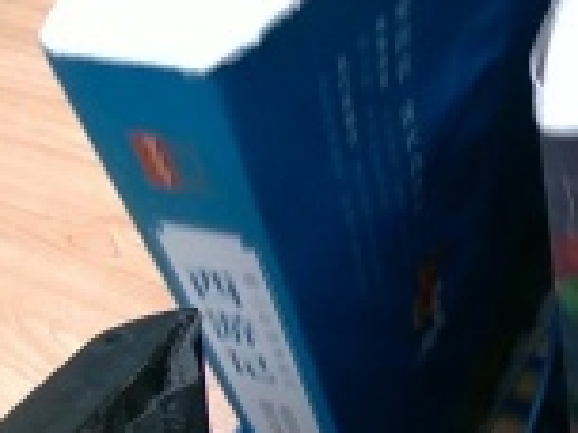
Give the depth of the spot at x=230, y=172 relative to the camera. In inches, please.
5 inches

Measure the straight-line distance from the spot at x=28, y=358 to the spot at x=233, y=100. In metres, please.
0.32 metres

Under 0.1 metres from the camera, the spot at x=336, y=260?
no

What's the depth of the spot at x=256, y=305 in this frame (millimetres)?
155 millimetres

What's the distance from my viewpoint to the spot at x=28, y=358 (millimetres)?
405 millimetres

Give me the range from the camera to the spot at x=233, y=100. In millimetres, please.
119 millimetres

